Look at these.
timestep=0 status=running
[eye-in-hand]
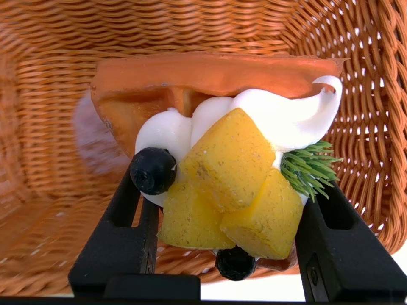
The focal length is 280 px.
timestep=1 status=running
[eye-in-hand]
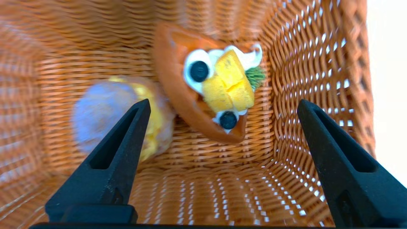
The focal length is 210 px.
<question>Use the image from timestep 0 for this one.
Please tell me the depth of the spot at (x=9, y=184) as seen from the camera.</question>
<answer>approximately 207mm</answer>
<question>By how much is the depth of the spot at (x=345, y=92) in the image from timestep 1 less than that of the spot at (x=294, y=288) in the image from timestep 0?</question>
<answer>107mm</answer>
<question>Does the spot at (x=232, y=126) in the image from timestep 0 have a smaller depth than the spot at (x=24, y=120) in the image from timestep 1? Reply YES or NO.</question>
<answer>YES</answer>
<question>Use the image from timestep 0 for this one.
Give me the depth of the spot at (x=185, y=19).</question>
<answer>approximately 199mm</answer>
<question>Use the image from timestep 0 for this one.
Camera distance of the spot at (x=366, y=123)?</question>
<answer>approximately 164mm</answer>
